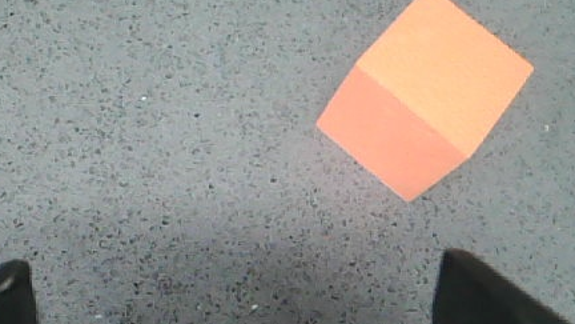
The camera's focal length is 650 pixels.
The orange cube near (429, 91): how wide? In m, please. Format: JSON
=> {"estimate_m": 0.060}
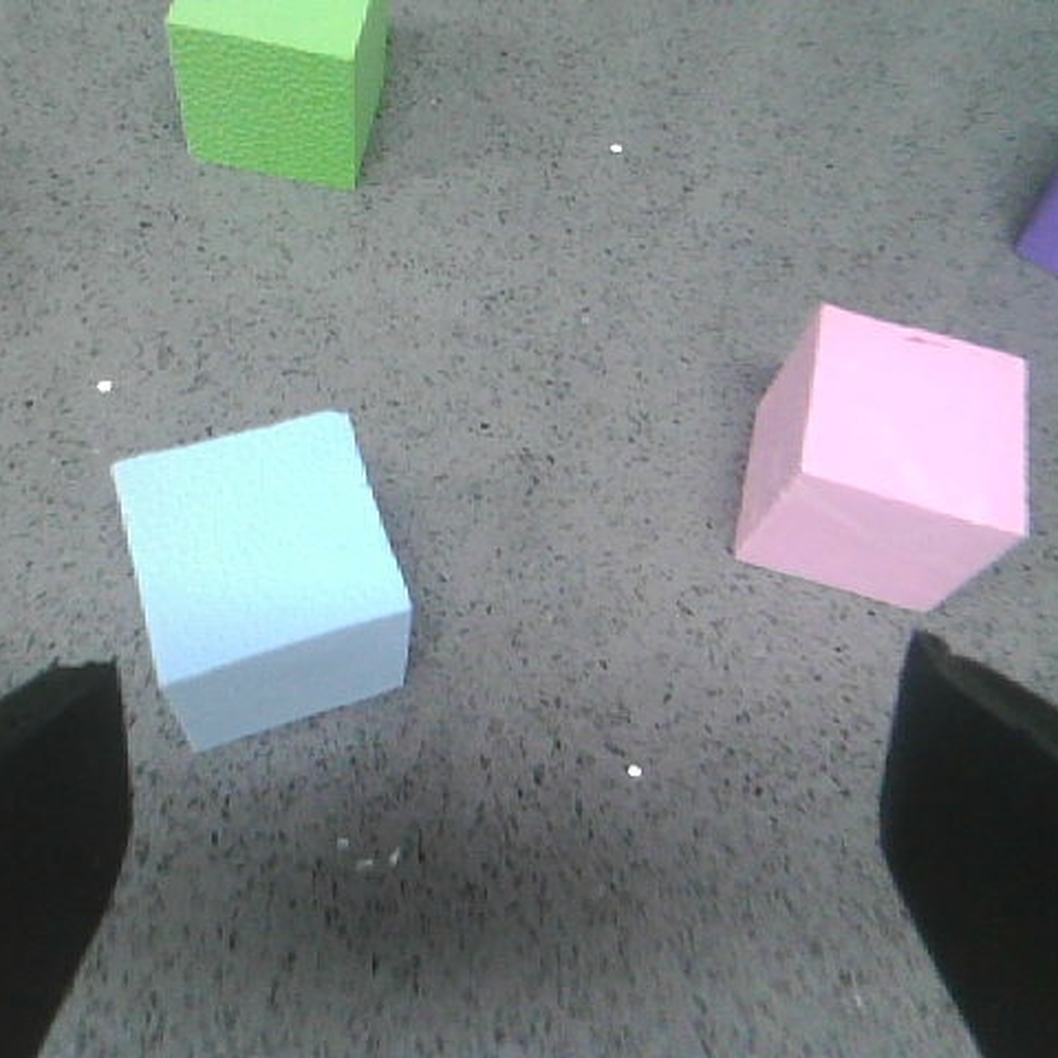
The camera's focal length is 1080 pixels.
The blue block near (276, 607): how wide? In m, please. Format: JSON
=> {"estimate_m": 0.058}
